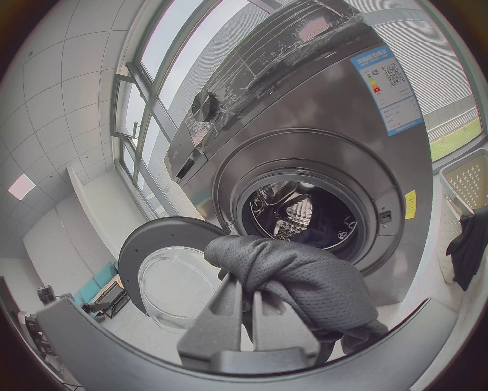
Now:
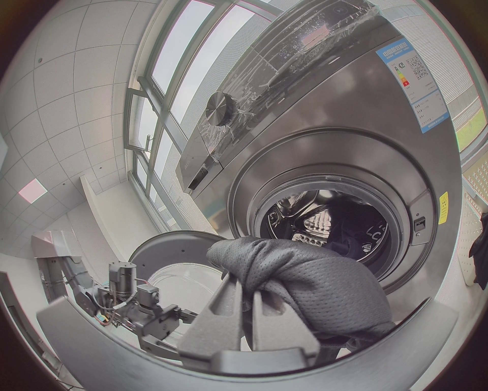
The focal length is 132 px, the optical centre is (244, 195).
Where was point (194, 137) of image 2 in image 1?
[182, 127]
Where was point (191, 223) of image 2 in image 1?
[178, 209]
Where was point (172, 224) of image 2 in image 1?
[161, 212]
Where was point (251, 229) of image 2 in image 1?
[234, 215]
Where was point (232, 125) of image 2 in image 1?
[215, 122]
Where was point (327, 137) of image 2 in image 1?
[297, 136]
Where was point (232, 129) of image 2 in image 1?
[215, 125]
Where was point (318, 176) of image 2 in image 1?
[293, 170]
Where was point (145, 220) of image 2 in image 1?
[133, 209]
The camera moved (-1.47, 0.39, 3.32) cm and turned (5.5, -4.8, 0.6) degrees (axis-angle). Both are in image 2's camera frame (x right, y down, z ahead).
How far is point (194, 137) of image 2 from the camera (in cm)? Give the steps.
Same point in image 1: (182, 127)
Lens distortion: too large to triangulate
Depth by eye ≈ 27.8 cm
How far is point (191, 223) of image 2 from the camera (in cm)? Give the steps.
Same point in image 1: (178, 209)
Lens distortion: small
With the camera's turn undone = (178, 209) rotated by (-5.5, 4.8, -0.6) degrees = (191, 222)
Shift in y = 222 - 223 = -1 px, too small to triangulate
Depth by eye ≈ 242.4 cm
